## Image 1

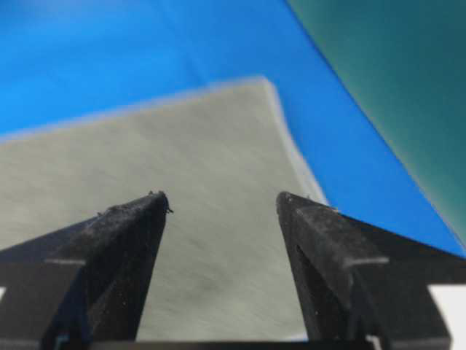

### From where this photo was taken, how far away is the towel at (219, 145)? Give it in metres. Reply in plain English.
The towel at (219, 145) has a depth from the camera of 0.422 m.

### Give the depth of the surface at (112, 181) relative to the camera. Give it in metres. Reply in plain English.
The range from the camera to the surface at (112, 181) is 0.396 m.

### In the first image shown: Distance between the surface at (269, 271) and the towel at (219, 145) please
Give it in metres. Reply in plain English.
A straight line from the surface at (269, 271) to the towel at (219, 145) would be 0.125 m long.

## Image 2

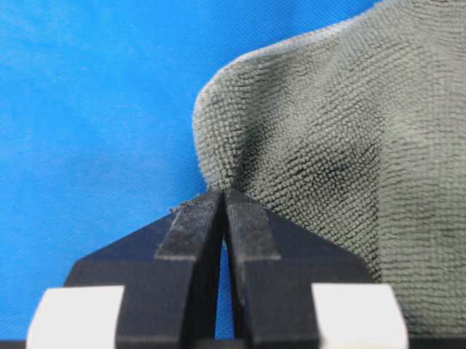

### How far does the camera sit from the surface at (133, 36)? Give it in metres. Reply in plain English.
The distance between the lens and the surface at (133, 36) is 0.196 m.

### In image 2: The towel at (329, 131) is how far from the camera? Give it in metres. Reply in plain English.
Relative to the camera, the towel at (329, 131) sits at a depth of 0.173 m.

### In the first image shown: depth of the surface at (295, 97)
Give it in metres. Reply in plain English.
The estimated depth of the surface at (295, 97) from the camera is 0.480 m.

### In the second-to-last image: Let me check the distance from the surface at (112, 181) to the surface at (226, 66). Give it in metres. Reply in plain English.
From the surface at (112, 181) to the surface at (226, 66) it is 0.180 m.

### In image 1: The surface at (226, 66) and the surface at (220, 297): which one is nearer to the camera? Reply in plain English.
Measured from the camera, the closer of the surface at (226, 66) and the surface at (220, 297) is the surface at (220, 297).

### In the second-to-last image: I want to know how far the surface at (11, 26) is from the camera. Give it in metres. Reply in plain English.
Looking through the camera, the surface at (11, 26) is about 0.501 m away.

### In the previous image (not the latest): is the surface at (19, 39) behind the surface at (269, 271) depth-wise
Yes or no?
Yes

